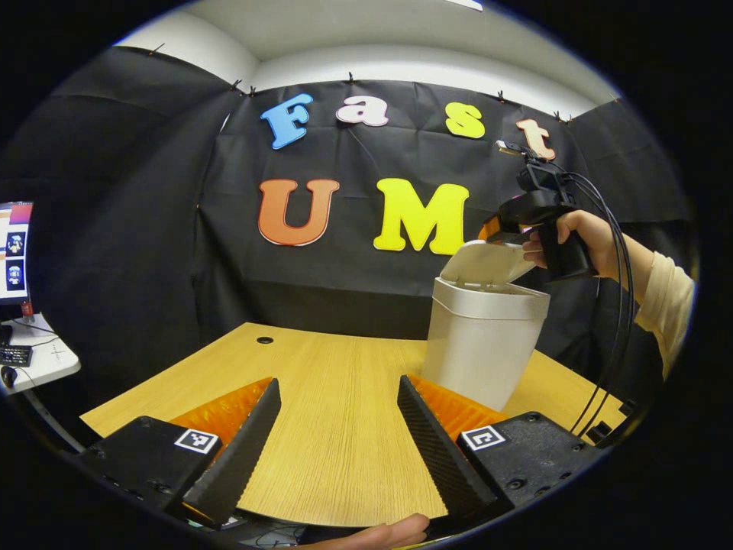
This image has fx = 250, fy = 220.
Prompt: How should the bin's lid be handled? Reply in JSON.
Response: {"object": "bin lid", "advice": "Move it gently by its edge and avoid forcing the hinge."}

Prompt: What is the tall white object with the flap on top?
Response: It looks like a trash bin with its lid open.

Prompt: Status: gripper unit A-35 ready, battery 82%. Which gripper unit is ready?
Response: The gripper unit that is ready is A-35.

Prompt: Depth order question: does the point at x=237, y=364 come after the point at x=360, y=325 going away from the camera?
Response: No.

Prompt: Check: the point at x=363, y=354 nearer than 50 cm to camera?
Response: No.

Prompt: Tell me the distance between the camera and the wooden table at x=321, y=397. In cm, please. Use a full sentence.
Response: The distance between the lens and the wooden table at x=321, y=397 is 43.3 cm.

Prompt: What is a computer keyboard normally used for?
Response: It is used for typing text and commands into a computer.

